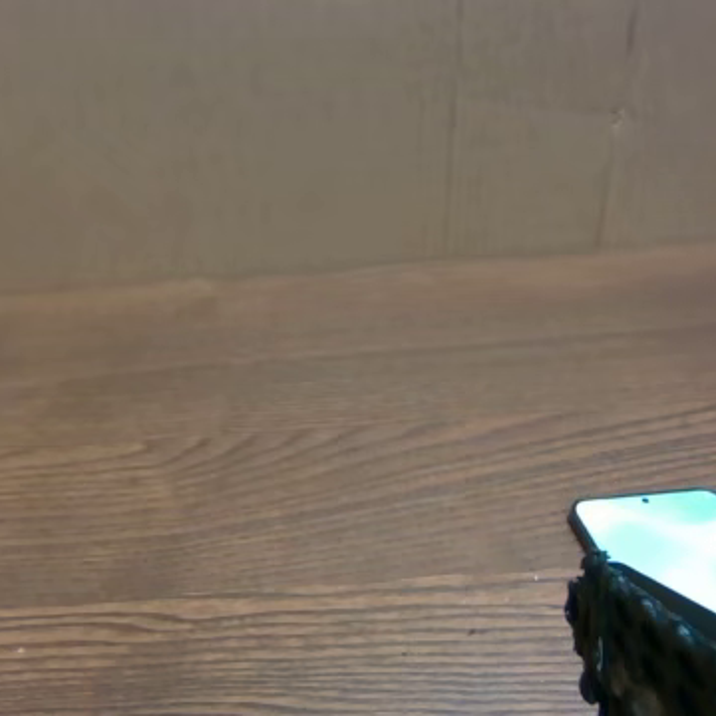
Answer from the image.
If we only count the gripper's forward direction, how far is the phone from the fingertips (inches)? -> 6.3 inches.
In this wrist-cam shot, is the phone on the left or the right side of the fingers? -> Right.
